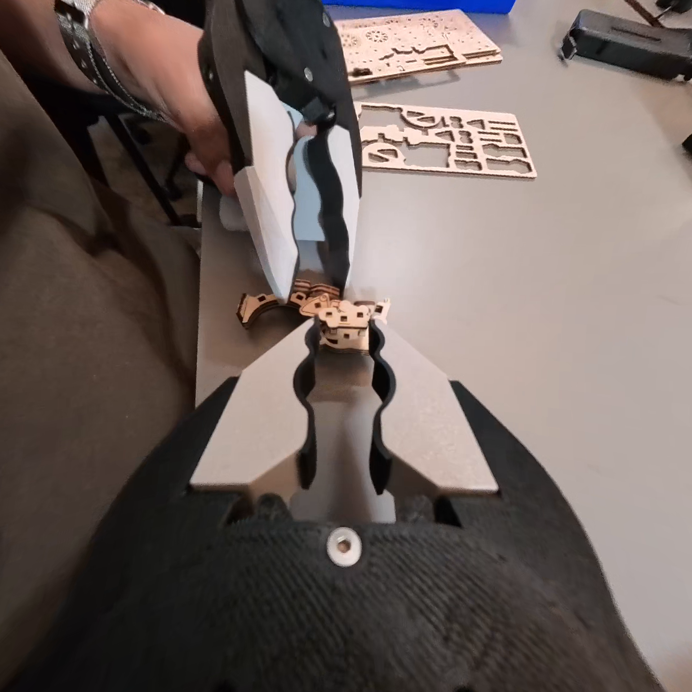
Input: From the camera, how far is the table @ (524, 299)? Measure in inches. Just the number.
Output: 8.2
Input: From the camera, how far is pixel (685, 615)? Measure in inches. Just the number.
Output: 5.6
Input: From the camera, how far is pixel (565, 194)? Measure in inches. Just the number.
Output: 10.0
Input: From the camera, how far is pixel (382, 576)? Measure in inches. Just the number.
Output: 1.8
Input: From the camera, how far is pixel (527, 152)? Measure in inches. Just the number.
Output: 10.5
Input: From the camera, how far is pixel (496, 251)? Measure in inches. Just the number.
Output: 8.8
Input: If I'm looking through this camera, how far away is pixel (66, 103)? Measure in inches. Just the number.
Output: 9.4
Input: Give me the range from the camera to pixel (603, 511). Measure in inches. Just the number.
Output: 6.2
